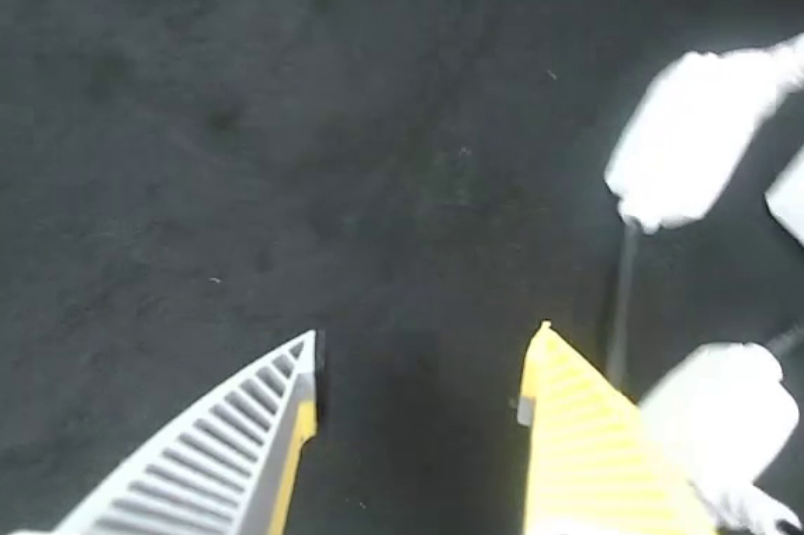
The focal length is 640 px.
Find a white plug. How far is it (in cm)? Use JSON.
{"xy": [685, 141], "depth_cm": 19.5}
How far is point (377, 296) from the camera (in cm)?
18.4
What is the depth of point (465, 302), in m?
0.189
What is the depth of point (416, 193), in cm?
19.4
